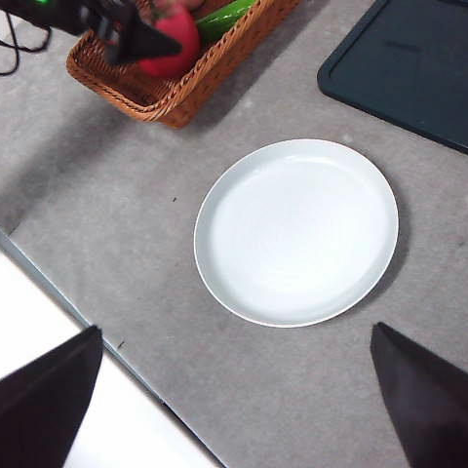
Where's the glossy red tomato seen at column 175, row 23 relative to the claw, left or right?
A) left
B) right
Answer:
A
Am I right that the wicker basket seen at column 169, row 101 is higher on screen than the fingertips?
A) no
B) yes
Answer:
B
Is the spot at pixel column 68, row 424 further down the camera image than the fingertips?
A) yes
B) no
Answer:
A
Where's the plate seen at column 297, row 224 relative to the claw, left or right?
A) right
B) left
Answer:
A
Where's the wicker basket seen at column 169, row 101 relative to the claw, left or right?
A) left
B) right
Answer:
A
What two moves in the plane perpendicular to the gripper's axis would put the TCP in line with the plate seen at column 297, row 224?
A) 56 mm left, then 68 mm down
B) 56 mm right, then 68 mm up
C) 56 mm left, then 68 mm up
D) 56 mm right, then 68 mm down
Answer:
D
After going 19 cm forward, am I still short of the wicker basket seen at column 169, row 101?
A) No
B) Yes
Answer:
B
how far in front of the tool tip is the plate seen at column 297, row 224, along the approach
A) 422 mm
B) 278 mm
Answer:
B
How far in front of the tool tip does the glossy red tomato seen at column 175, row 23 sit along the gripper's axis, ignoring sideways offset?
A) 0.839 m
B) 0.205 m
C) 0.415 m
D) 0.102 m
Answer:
C
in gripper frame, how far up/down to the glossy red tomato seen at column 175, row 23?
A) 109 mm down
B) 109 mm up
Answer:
B
